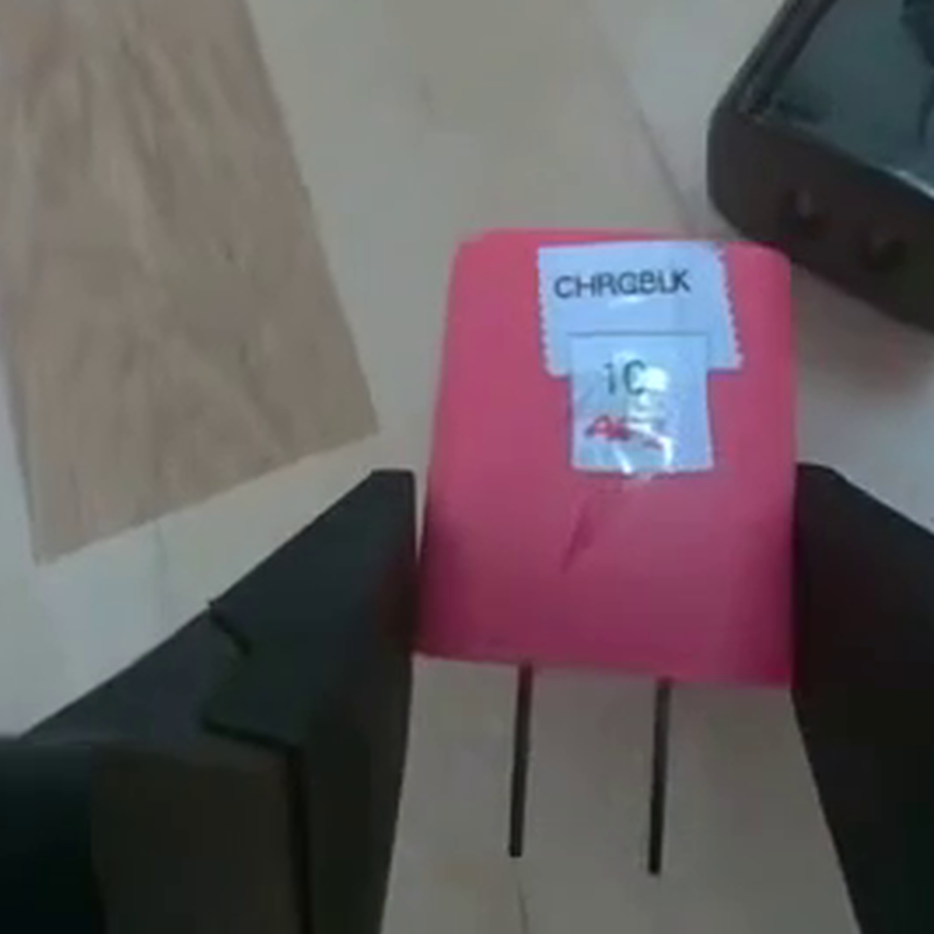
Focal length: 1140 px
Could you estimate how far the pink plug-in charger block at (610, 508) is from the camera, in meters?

Depth: 0.094m.

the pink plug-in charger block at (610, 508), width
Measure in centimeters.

Around 3.0cm across.

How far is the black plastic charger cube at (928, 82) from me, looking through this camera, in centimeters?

10.3cm from the camera.

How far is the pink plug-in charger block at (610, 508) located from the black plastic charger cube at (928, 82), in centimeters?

~4.8cm

